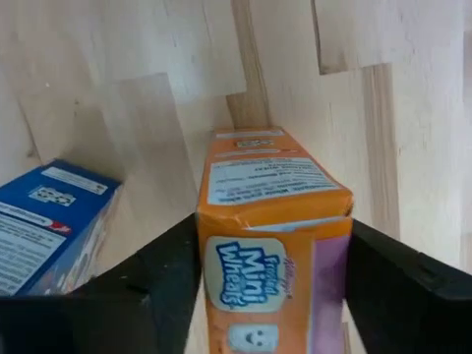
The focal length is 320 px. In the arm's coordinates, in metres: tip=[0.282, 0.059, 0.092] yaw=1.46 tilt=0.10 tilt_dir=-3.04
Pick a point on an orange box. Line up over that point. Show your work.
Orange box: pixel (275, 206)
Going straight down, the gripper lands at: (274, 229)
Gap right in the picture ≈ -0.002 m
Gap up in the picture ≈ 0.017 m
Picture right, in the arm's axes = (cos(yaw), sin(yaw)) = (cos(1.46), sin(1.46)) = (0.111, 0.994)
Picture up, in the arm's axes = (-sin(yaw), cos(yaw)) = (-0.994, 0.111)
Move = gap right · picture right + gap up · picture up = -0.002 · (0.111, 0.994) + 0.017 · (-0.994, 0.111) = (-0.017, 0.000) m
Goal = tip + move = (0.282, 0.059) + (-0.017, 0.000) = (0.265, 0.059) m
Distance to move = √((-0.017)² + 0.000²) = 0.017 m
Lined up to begin with (within 0.02 m)? 0.017 < 0.02, so yes
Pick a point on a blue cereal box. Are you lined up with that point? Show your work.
Blue cereal box: pixel (17, 242)
Going straight down, the gripper lands at: (274, 229)
Gap right in the picture ≈ -0.095 m
Gap up in the picture ≈ -0.008 m
Picture right, in the arm's axes = (cos(yaw), sin(yaw)) = (cos(1.46), sin(1.46)) = (0.111, 0.994)
Picture up, in the arm's axes = (-sin(yaw), cos(yaw)) = (-0.994, 0.111)
Move = gap right · picture right + gap up · picture up = -0.095 · (0.111, 0.994) + (-0.008) · (-0.994, 0.111) = (-0.003, -0.095) m
Goal = tip + move = (0.282, 0.059) + (-0.003, -0.095) = (0.279, -0.036) m
Distance to move = √((-0.003)² + (-0.095)²) = 0.095 m
Lined up (within 0.02 m)? 0.095 ≥ 0.02, so no
